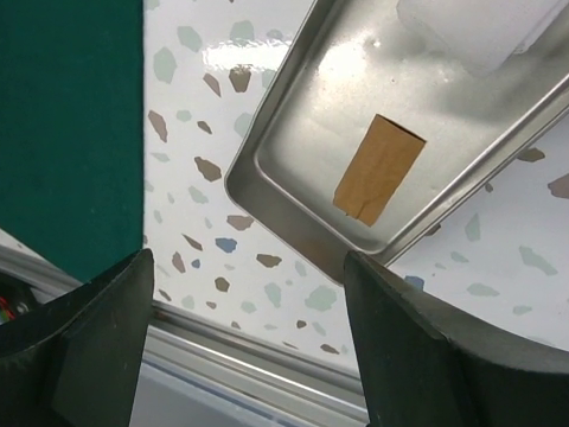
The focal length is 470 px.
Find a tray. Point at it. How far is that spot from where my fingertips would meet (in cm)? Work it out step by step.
Where the fingertips would meet: at (247, 260), depth ≈ 14.9 cm
Tray: at (355, 67), depth ≈ 19.8 cm
Forward = object depth − fingertip depth = 19.8 − 14.9 = 4.9 cm
Right of the fingertips ≈ 4.5 cm
Down from the fingertips ≈ -7.6 cm
Straight-line distance = √(forward² + right² + down²) = √(4.9² + 4.5² + (-7.6)²) = 10.1 cm
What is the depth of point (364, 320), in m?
0.124
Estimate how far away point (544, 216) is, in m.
0.190
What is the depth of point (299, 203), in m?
0.257
